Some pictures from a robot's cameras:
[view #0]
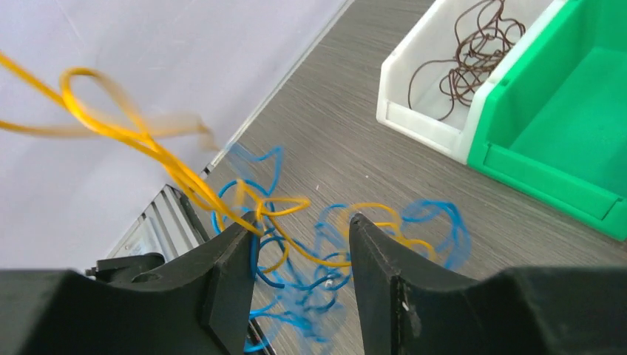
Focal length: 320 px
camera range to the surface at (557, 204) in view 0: 24 centimetres
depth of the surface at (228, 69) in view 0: 60 centimetres
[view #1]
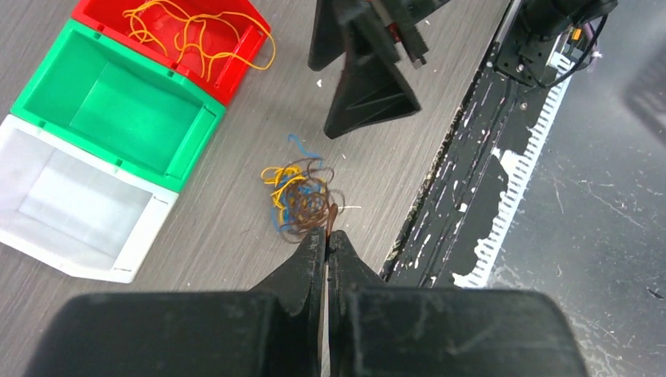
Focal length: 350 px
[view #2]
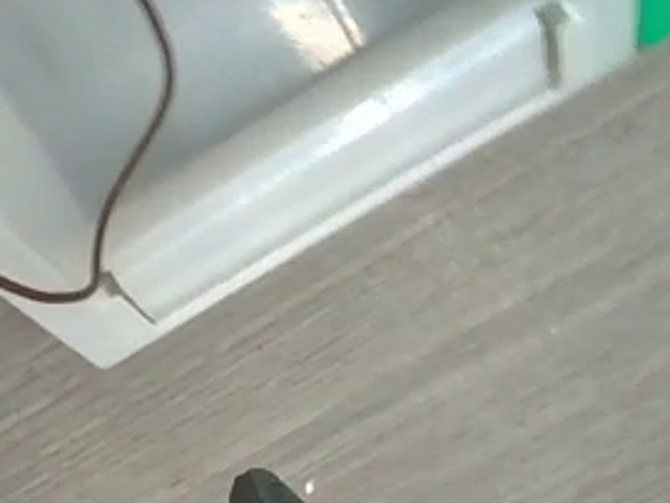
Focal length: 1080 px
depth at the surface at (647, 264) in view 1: 52 centimetres
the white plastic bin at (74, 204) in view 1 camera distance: 44 centimetres
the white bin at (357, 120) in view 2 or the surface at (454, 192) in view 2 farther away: the surface at (454, 192) in view 2
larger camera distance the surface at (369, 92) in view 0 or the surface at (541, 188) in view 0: the surface at (369, 92) in view 0
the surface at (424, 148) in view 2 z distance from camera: 21 centimetres
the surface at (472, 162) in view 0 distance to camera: 29 centimetres
